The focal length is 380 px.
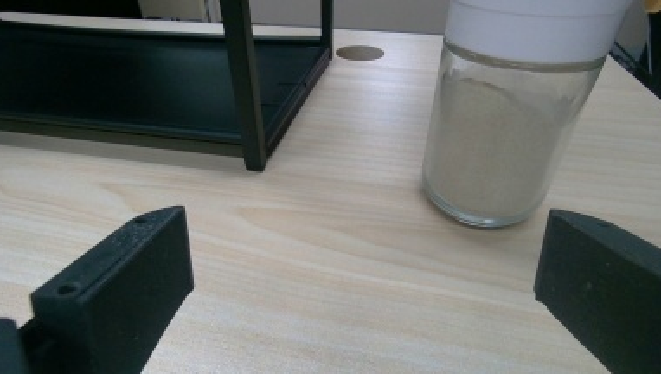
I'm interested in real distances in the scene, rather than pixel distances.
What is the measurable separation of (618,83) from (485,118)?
34.5 cm

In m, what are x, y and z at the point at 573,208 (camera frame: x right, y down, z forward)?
(0.163, 0.015, 0.252)

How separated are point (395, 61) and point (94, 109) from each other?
337 mm

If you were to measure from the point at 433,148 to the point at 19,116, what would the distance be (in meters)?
0.335

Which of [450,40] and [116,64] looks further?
[116,64]

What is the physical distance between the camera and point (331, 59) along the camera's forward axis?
1.571 ft

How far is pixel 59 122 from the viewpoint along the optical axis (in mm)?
309

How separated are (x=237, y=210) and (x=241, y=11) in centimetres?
12.1

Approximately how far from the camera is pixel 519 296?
0.638ft

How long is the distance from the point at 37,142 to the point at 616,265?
39.5 cm

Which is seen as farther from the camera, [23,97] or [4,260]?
[23,97]

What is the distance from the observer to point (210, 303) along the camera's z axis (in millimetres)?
190

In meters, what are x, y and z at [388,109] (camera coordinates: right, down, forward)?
(0.056, -0.075, 0.369)

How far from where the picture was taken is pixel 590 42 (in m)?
0.163

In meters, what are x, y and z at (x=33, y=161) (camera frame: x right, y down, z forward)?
(-0.234, -0.020, 0.293)

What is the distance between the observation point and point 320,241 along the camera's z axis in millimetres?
227

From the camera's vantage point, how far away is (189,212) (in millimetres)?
247

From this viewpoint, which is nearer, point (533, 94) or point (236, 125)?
point (533, 94)

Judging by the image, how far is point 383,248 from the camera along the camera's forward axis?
8.73 inches

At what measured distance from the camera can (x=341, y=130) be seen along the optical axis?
335 mm

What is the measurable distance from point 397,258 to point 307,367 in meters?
0.081
